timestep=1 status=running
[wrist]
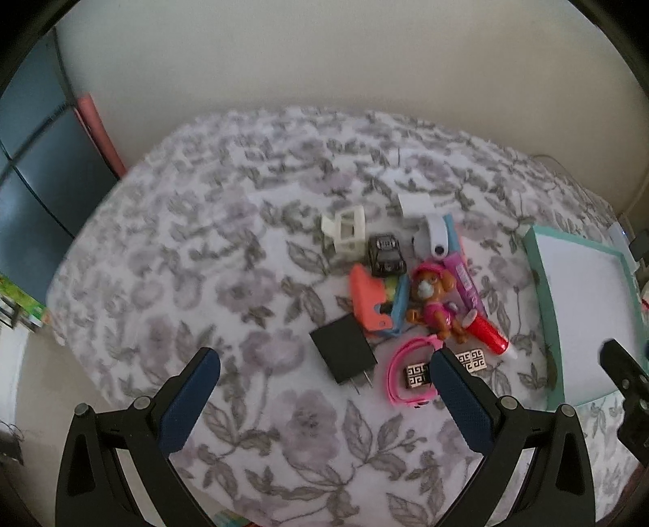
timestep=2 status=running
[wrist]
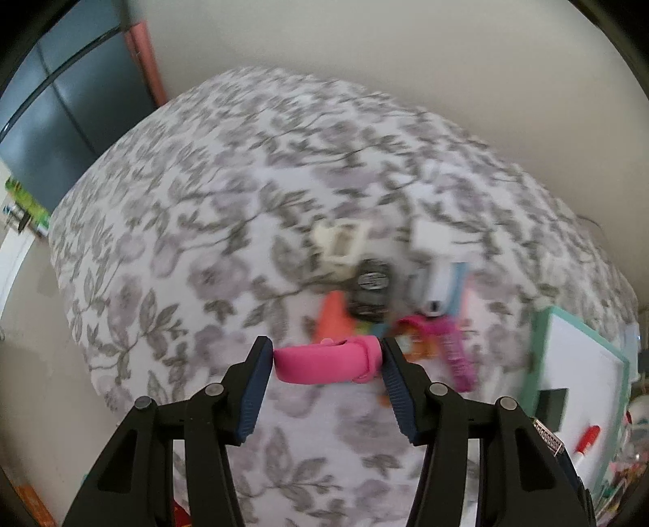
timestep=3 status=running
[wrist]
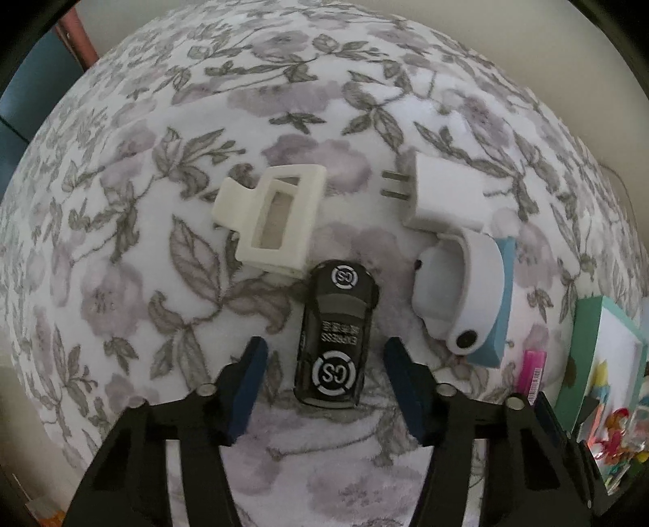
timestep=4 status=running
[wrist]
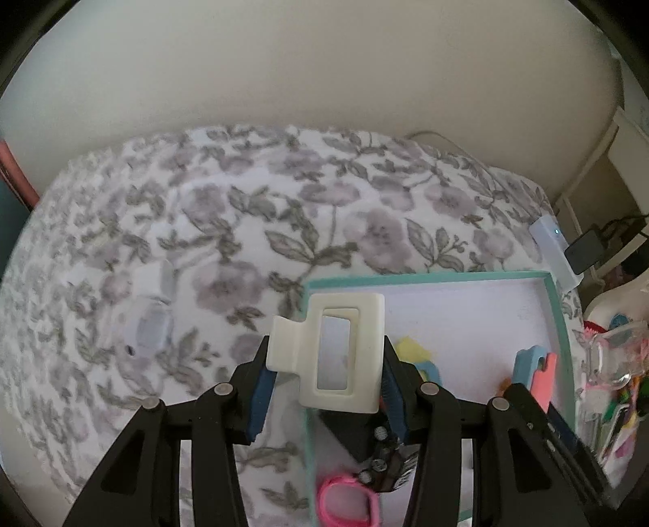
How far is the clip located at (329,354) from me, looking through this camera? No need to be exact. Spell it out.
twenty centimetres
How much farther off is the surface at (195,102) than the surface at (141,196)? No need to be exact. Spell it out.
five centimetres
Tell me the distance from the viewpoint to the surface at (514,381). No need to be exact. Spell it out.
twelve centimetres
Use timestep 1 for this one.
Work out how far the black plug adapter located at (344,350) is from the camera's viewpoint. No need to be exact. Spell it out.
twenty centimetres
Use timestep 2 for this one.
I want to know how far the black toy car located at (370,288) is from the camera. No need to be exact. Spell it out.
nineteen centimetres
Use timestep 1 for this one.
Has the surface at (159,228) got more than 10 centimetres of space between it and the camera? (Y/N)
Y
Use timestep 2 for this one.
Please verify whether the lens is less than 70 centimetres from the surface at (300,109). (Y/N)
Y
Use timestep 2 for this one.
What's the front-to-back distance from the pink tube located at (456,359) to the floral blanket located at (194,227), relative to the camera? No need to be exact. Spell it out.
nine centimetres
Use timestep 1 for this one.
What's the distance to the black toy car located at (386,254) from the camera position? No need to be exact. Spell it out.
twenty-two centimetres
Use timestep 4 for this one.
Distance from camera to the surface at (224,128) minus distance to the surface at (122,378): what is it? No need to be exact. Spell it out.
seventeen centimetres
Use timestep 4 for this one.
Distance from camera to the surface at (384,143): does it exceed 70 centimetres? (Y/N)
N
